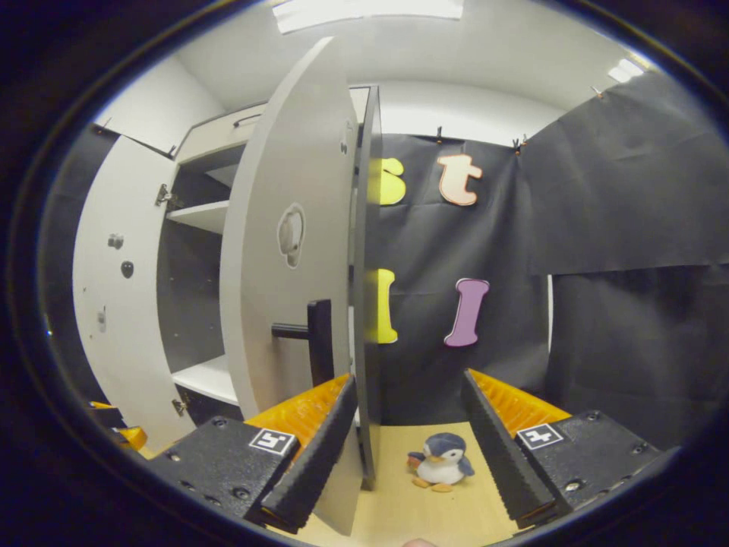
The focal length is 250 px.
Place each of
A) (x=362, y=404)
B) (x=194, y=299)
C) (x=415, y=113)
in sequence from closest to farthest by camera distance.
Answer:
(x=362, y=404), (x=194, y=299), (x=415, y=113)

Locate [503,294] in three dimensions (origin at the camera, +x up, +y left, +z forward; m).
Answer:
(-0.085, -0.500, 0.766)

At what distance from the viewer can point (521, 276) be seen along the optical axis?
759 millimetres

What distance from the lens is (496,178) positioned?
2.626 ft

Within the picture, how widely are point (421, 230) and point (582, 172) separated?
62.3cm

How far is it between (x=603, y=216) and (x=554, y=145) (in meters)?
0.38

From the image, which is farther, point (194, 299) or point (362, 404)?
point (194, 299)

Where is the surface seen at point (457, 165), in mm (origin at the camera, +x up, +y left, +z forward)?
(500, -357, 832)

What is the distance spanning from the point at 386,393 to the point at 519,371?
0.55m

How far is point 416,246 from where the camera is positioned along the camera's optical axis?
2.690ft

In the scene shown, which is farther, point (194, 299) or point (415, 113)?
point (415, 113)

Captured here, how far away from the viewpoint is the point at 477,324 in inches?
30.88

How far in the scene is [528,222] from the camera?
0.76 meters

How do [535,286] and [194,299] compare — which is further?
[535,286]

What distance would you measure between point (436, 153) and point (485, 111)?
0.55 meters

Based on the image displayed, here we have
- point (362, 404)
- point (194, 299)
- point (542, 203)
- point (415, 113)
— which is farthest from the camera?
point (415, 113)

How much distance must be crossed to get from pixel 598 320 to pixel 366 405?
69.8 cm

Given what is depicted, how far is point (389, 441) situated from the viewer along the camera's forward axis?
64.8 cm

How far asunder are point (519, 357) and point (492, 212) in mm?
652

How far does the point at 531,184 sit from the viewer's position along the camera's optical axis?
71.7 cm

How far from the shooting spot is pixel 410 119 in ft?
3.02

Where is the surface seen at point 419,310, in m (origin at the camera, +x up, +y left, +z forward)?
(-0.145, -0.188, 0.809)

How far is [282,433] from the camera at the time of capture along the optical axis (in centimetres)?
7.2
